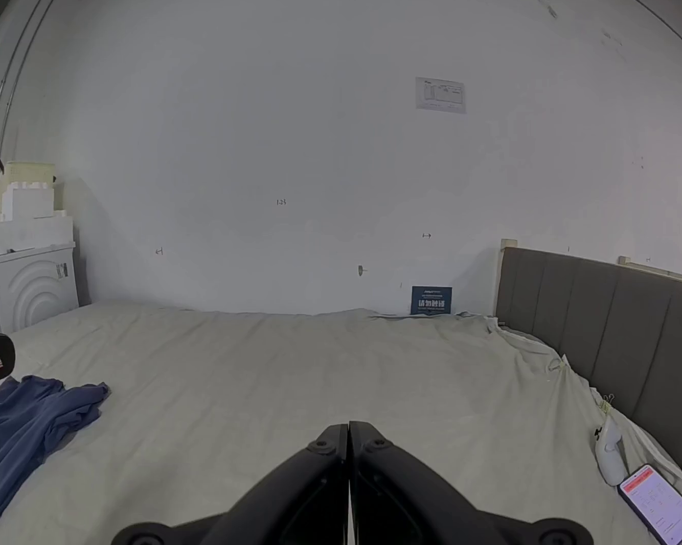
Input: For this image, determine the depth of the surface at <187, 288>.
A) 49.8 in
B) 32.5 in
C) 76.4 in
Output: A)
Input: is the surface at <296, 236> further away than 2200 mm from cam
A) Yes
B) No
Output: B)
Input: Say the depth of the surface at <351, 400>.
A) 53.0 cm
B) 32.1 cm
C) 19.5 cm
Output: A)
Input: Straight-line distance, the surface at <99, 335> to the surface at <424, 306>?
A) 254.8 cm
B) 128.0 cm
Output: B)
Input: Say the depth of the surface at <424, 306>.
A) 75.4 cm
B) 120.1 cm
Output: B)
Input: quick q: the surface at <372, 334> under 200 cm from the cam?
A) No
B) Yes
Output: B)
